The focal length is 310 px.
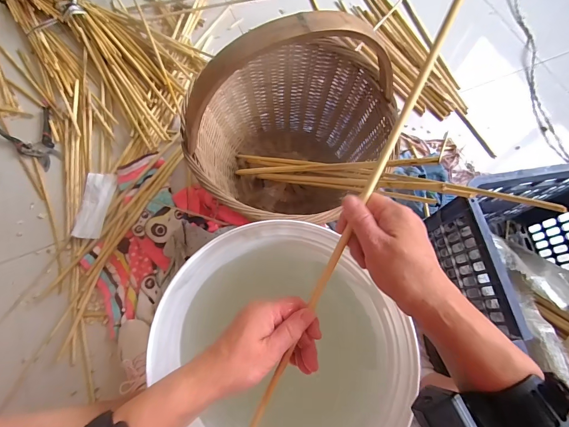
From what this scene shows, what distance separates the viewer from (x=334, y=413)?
0.435 metres

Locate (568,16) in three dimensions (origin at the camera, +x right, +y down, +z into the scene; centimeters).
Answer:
(106.4, -73.8, 121.2)

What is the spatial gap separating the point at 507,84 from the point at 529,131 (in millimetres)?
174

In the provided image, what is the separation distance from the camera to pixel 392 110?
2.005ft

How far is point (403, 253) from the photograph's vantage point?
24.3 centimetres

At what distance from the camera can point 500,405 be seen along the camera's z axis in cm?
21.6

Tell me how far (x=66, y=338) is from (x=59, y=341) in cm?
1.6

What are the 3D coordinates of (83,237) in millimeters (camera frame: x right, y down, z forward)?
(-490, 60, 738)

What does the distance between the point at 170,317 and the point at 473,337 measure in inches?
12.77

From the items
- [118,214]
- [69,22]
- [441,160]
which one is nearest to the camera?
[118,214]

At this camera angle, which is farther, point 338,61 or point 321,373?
point 338,61

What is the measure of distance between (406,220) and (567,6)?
1568 mm

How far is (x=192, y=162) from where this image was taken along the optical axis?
0.559 meters

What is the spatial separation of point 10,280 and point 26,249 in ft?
0.265

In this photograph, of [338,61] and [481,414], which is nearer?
[481,414]

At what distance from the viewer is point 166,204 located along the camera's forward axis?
2.542 feet

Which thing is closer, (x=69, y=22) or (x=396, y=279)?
(x=396, y=279)

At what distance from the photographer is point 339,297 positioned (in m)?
0.499

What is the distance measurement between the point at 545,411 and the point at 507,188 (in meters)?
0.440

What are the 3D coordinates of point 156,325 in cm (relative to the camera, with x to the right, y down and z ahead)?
(-14.7, 12.8, 34.6)

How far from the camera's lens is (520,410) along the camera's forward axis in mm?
207

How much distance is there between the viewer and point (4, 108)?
0.908m

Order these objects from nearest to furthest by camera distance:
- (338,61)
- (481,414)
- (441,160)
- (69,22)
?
(481,414), (338,61), (441,160), (69,22)
